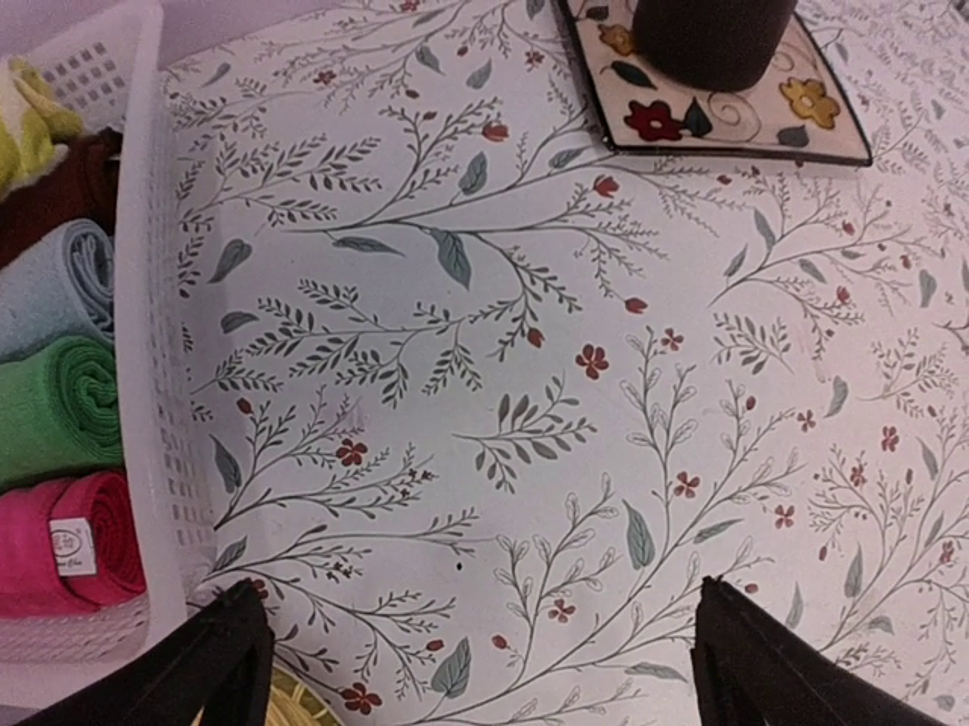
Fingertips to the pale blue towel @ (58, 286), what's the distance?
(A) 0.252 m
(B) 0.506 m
(A)
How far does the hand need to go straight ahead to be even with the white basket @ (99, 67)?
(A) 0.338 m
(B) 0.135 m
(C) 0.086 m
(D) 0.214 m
(D)
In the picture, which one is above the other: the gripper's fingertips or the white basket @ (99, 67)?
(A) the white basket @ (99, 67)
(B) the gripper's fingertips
(A)
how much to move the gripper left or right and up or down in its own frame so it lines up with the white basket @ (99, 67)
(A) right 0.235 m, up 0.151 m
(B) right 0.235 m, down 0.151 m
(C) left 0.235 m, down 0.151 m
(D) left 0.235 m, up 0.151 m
(D)
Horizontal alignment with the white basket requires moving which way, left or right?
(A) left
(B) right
(A)
